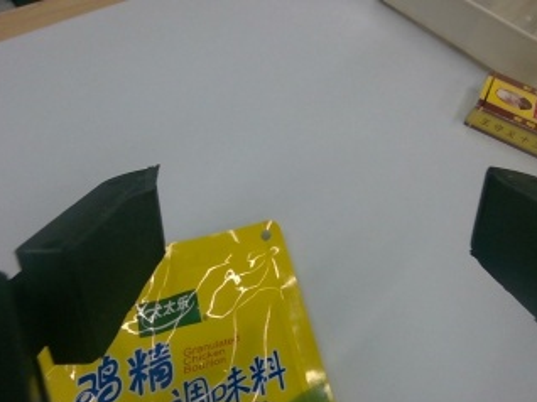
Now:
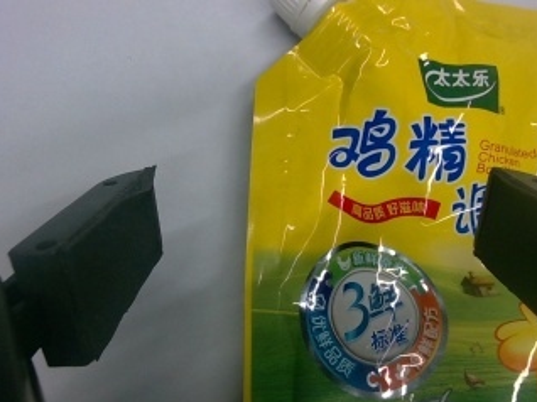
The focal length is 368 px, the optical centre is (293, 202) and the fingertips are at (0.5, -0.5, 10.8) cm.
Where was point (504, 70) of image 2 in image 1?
[203, 289]
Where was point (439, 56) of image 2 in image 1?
[153, 297]
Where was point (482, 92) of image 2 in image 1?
[183, 313]
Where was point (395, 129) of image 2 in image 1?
[118, 365]
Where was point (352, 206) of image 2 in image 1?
out of view
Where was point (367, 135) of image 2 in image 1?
[101, 376]
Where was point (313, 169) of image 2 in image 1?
out of view
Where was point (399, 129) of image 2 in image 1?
[120, 365]
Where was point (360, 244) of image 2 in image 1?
out of view
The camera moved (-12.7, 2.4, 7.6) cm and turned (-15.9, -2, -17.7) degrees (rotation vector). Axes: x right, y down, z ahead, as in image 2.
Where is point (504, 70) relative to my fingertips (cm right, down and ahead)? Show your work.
Match in image 1: (203, 289)
Lens distortion: small
With the camera's turn undone = (203, 289) rotated by (15.9, 2, 17.7) degrees = (212, 158)
Shift in x = 212 − 504 = -292 px
Pixels from centre = 212 − 293 = -81 px
Depth = (focal length × move right − pixels from centre × move ahead) / shift = (368 × (-12.7) − (-81) × 7.6) / (-292) = (-4673.6 − (-615.6)) / (-292) = -4058 / (-292) = 13.9 cm
Right of the camera = (x − centre x) × depth / focal length = (504 − 293) × 13.9 / 368 = 8.0 cm
Down from the camera = (y − centre y) × depth / focal length = (70 − 202) × 13.9 / 368 = -5.0 cm
Offset = (right, down, depth) − fingertips = (8.0, -5.0, 13.9) − (0.5, -0.5, 10.8) = (7.5, -4.5, 3.1) cm
Between the fingers? no
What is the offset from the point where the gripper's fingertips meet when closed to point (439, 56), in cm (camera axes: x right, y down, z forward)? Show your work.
Match in image 1: (153, 297)
Lens distortion: small
With the camera's turn undone = (153, 297) rotated by (15.9, 2, 17.7) degrees = (163, 151)
Shift in x = 163 − 439 = -276 px
Pixels from centre = 163 − 293 = -130 px
Depth = (focal length × move right − pixels from centre × move ahead) / shift = (368 × (-12.7) − (-130) × 7.6) / (-276) = (-4673.6 − (-988)) / (-276) = -3685.6 / (-276) = 13.4 cm
Right of the camera = (x − centre x) × depth / focal length = (439 − 293) × 13.4 / 368 = 5.3 cm
Down from the camera = (y − centre y) × depth / focal length = (56 − 202) × 13.4 / 368 = -5.3 cm
Offset = (right, down, depth) − fingertips = (5.3, -5.3, 13.4) − (0.5, -0.5, 10.8) = (4.8, -4.8, 2.6) cm
Between the fingers? no
